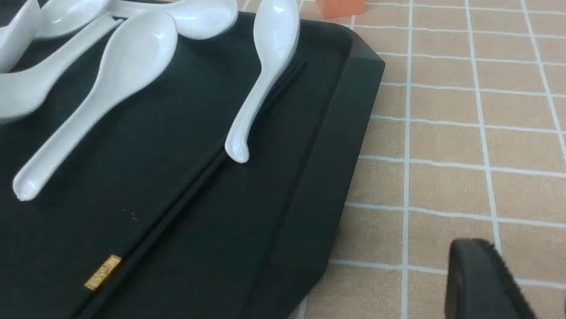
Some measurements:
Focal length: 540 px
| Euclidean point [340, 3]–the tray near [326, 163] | 192mm |
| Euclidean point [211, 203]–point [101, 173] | 68mm |
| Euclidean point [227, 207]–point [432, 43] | 211mm |
